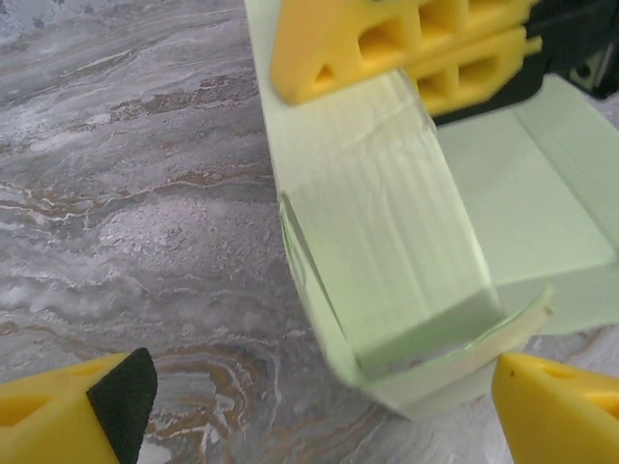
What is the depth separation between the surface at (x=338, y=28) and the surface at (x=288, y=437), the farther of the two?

6.0 centimetres

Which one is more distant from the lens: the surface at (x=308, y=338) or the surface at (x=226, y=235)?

the surface at (x=226, y=235)

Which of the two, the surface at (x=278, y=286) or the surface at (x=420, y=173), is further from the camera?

the surface at (x=278, y=286)

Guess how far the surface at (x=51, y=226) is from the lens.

20.9 centimetres

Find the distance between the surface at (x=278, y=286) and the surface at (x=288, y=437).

6.7 centimetres

